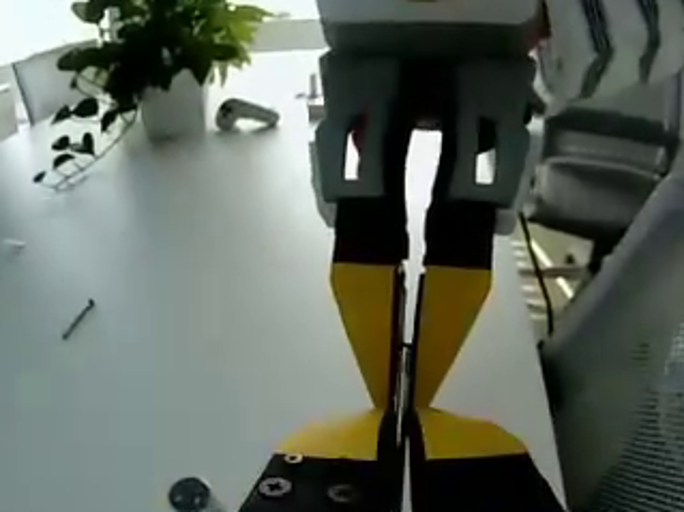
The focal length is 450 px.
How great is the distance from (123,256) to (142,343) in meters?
0.151

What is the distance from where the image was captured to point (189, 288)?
0.397m

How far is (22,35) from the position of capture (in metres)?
2.619

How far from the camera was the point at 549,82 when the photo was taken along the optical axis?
239mm

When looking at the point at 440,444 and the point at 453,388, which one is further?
the point at 453,388

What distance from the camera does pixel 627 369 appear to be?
0.782 feet

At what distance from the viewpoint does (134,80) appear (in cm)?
67.1

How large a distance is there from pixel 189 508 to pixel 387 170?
0.505ft

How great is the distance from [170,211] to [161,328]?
0.225 metres

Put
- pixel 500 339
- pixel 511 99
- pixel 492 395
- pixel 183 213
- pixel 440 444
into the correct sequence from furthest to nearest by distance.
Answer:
pixel 183 213
pixel 500 339
pixel 492 395
pixel 511 99
pixel 440 444

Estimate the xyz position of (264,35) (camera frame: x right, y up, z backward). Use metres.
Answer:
(-0.451, 1.200, -2.274)

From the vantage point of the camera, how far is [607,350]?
253mm

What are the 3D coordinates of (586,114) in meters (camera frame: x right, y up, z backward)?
(0.790, 0.451, -1.271)

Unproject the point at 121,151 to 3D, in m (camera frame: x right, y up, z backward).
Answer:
(-0.410, 0.181, -0.750)

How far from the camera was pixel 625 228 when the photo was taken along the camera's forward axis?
106.9 centimetres

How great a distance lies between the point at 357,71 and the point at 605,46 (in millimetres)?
167

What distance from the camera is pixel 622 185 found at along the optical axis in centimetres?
121.0

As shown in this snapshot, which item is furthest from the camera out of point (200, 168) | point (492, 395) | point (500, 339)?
point (200, 168)

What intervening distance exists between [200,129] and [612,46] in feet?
2.475

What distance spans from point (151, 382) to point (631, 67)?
0.391 meters

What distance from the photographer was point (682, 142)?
3.937ft

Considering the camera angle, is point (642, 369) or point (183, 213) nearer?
point (642, 369)

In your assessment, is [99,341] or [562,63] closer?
[562,63]
